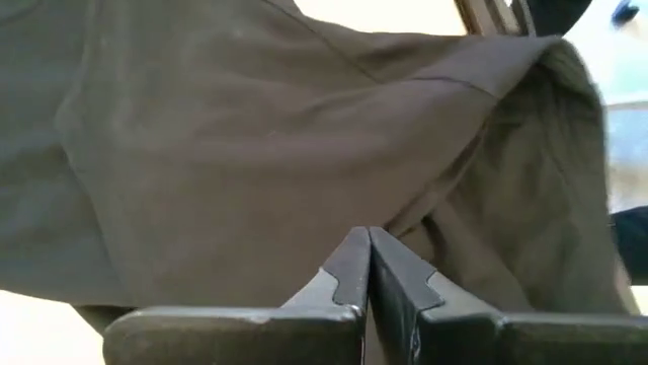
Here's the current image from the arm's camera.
Looking at this photo, what's the depth of point 46,350, in cm?
Approximately 20.1 cm
Let me know the depth of point 503,236. Measure in cm.
Approximately 17.0 cm
From where the camera stands, is point 32,42 or point 68,217 closer?
Point 68,217
How far does point 438,60 lie from the point of view of this shot, in cm?
Approximately 18.8 cm
